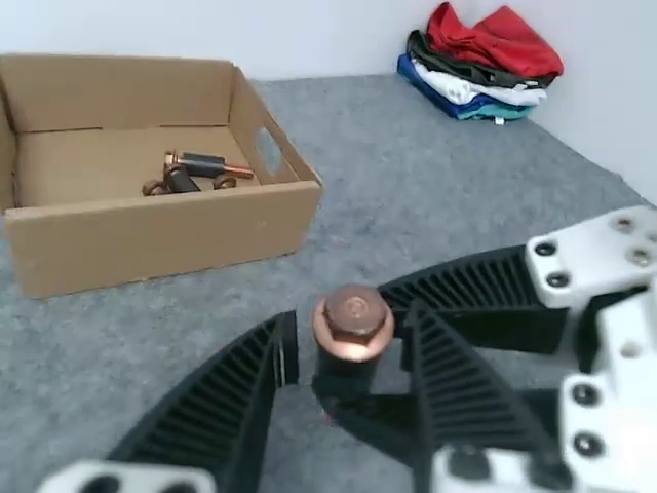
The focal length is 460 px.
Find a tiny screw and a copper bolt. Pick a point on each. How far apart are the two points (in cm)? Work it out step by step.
Tiny screw: pixel (587, 444), depth ≈ 9.2 cm
Copper bolt: pixel (354, 323), depth ≈ 12.0 cm
Difference in the image plane ≈ 4.8 cm
Depth difference = 12.0 - 9.2 = 2.8 cm
Distance = √(difference in the image plane² + depth difference²) = √(4.8² + 2.8²) = 5.6 cm
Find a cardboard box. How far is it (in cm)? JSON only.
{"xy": [89, 123], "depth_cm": 40.7}
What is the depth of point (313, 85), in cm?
59.3
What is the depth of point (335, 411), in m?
0.128
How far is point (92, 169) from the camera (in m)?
0.374
